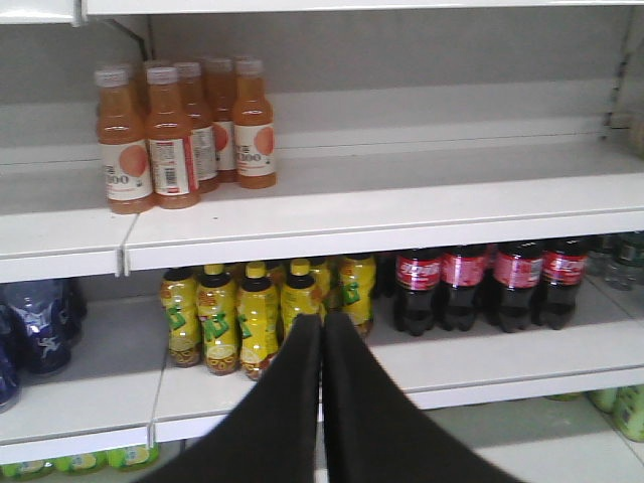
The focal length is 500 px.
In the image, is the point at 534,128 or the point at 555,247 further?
the point at 534,128

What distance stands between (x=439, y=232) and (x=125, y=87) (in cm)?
46.2

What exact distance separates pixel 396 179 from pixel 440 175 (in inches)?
3.02

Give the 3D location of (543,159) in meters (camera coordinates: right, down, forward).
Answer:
(0.409, -0.121, 0.918)

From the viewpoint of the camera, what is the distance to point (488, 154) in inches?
37.46

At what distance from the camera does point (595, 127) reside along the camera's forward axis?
1013 millimetres

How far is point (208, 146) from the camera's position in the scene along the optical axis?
767 mm

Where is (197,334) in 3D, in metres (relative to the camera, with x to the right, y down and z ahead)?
(-0.206, 0.184, 0.840)

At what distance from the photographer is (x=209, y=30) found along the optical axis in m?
0.857

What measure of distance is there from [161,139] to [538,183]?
585mm

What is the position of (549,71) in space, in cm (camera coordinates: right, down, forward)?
(43.7, -29.3, 95.6)

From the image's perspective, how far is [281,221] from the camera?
2.263 ft

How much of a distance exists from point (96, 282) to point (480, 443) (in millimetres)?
842

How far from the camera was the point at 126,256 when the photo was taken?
627 mm

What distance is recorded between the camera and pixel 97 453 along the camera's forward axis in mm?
947

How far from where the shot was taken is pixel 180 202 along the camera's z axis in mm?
728

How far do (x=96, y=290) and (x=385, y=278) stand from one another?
1.931 ft

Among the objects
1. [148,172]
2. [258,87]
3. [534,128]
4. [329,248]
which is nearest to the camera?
[329,248]

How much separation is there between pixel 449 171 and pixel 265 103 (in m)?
0.339

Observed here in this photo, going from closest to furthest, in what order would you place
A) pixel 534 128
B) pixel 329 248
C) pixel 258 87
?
1. pixel 329 248
2. pixel 258 87
3. pixel 534 128

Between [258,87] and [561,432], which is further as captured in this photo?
[561,432]

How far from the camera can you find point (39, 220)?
701mm

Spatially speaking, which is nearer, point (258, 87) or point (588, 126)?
point (258, 87)
